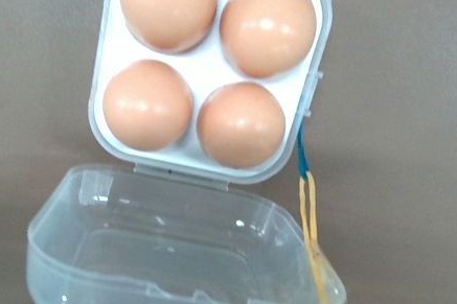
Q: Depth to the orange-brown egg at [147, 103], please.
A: Roughly 18 centimeters from the viewpoint.
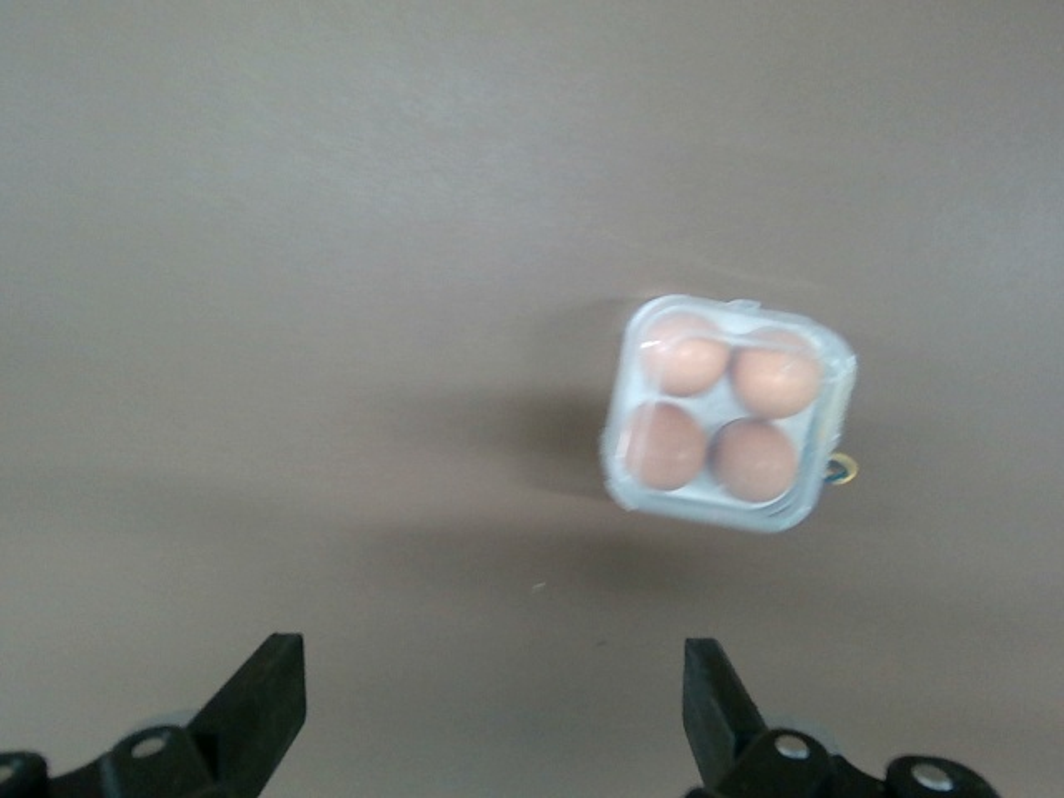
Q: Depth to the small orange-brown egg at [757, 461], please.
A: Roughly 30 centimeters from the viewpoint.
